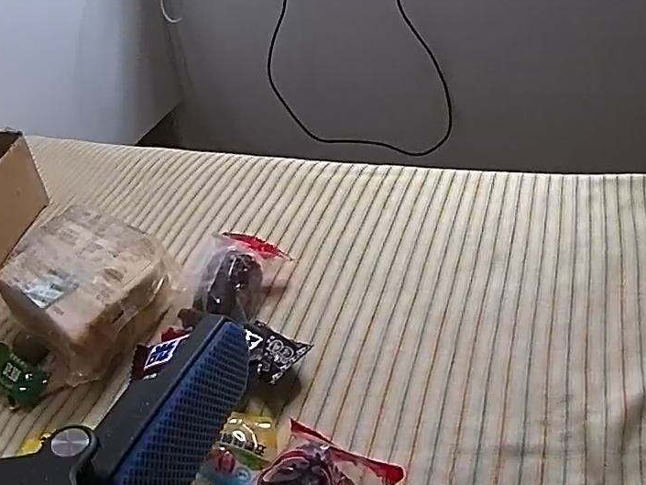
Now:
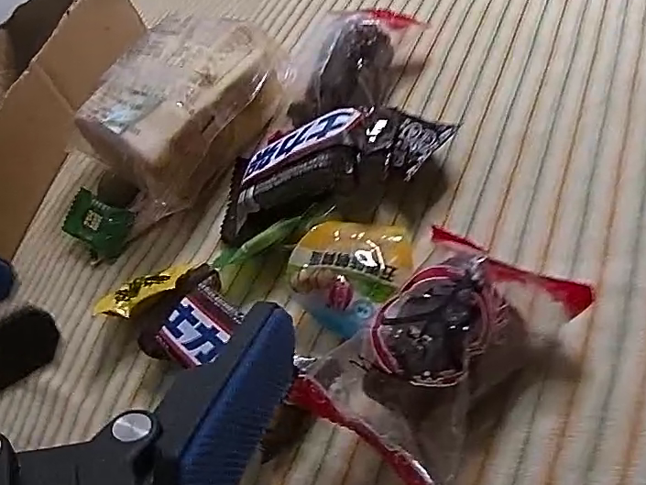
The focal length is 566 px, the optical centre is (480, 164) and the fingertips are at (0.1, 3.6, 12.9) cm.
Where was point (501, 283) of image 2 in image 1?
[340, 463]
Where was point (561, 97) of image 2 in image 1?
[388, 327]
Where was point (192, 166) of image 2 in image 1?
[104, 347]
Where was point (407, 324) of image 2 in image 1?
out of view
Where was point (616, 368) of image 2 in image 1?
out of view
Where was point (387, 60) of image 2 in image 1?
[257, 283]
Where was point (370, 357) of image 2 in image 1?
out of view
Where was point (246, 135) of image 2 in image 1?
[144, 326]
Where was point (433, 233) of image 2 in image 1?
[292, 425]
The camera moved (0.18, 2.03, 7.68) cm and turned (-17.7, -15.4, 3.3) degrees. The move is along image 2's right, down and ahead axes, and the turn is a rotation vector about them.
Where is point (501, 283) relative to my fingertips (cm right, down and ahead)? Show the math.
Match in image 1: (340, 463)
Lens distortion: too large to triangulate
Depth: about 14.0 cm
Right of the camera = (x - centre x) * depth / focal length = (501 - 480) * 14.0 / 566 = 0.5 cm
Down from the camera = (y - centre y) * depth / focal length = (283 - 164) * 14.0 / 566 = 2.9 cm
Offset = (right, down, depth) - fingertips = (0.5, 2.9, 14.0) - (0.1, 3.6, 12.9) = (0.4, -0.7, 1.1) cm
Would closing now pinch that exact spot? maybe
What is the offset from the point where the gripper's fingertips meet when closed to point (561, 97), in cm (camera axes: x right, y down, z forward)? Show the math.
Match in image 1: (388, 327)
Lens distortion: too large to triangulate
Depth: about 21.3 cm
Right of the camera = (x - centre x) * depth / focal length = (561 - 480) * 21.3 / 566 = 3.0 cm
Down from the camera = (y - centre y) * depth / focal length = (97 - 164) * 21.3 / 566 = -2.5 cm
Offset = (right, down, depth) - fingertips = (3.0, -2.5, 21.3) - (0.1, 3.6, 12.9) = (2.9, -6.1, 8.4) cm
Would closing now pinch that exact spot? no
